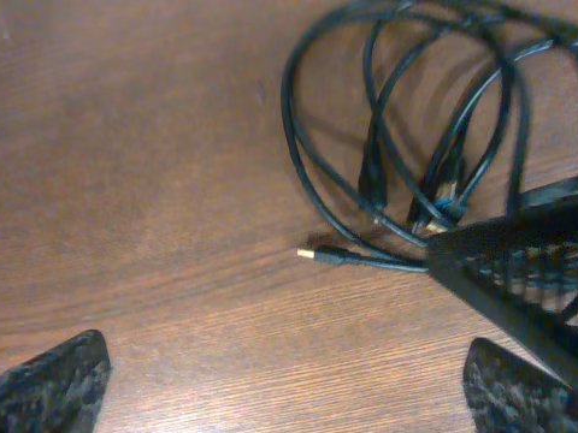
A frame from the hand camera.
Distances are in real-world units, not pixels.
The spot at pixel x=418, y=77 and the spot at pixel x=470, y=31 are 4.6cm apart.
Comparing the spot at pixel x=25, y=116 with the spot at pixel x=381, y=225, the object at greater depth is the spot at pixel x=25, y=116.
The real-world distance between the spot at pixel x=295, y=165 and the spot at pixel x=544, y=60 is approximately 17.6cm.
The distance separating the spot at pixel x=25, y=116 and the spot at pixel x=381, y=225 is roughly 27.8cm.
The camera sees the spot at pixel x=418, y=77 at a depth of 26.0cm.
